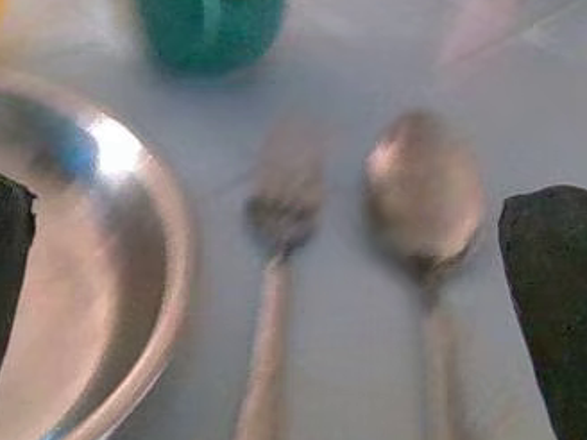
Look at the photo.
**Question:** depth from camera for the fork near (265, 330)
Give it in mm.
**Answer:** 210 millimeters.

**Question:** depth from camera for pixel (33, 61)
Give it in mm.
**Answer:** 292 millimeters.

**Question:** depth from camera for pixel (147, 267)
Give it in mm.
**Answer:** 194 millimeters.

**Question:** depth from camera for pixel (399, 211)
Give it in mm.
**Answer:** 246 millimeters.

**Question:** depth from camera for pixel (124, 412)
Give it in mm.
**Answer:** 148 millimeters.

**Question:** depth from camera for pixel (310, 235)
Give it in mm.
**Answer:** 244 millimeters.

